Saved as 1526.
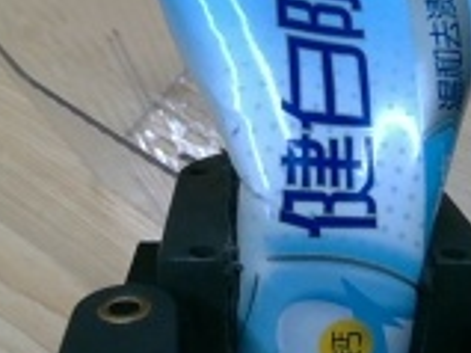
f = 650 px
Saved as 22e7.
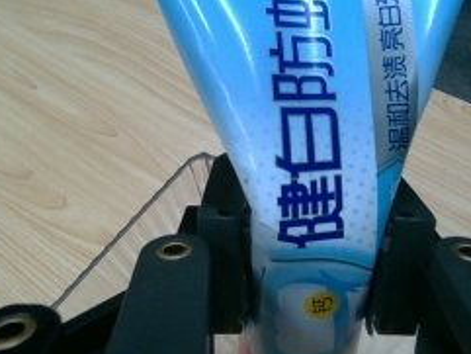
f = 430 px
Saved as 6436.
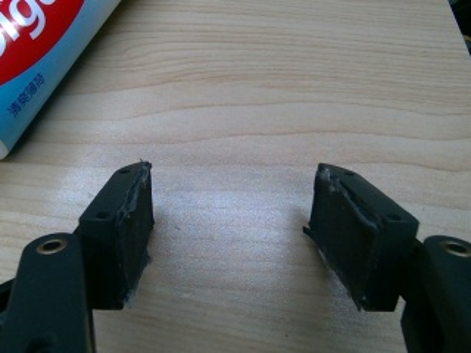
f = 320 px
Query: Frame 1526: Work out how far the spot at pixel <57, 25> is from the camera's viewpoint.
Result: Around 22.6 cm.
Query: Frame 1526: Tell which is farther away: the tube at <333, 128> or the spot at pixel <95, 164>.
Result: the spot at pixel <95, 164>
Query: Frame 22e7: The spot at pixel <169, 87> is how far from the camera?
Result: It's about 35.1 cm away.
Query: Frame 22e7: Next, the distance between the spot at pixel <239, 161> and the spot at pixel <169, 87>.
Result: They're about 28.7 cm apart.
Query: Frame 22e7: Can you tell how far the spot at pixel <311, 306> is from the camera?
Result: That's 7.9 cm.
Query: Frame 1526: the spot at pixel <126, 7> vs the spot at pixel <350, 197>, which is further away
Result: That would be the spot at pixel <126, 7>.
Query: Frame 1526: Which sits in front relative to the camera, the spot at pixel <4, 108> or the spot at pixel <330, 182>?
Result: The spot at pixel <330, 182> is nearer.
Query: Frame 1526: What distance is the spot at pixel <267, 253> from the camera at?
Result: The spot at pixel <267, 253> sits about 7.7 cm away.
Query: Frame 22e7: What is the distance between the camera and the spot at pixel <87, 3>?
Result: About 43.2 cm.
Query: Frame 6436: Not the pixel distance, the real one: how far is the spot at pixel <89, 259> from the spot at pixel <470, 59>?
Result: Around 18.4 cm.
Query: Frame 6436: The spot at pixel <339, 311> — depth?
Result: Depth: 10.1 cm.
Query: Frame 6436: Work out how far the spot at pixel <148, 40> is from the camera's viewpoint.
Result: Looks like 15.1 cm.
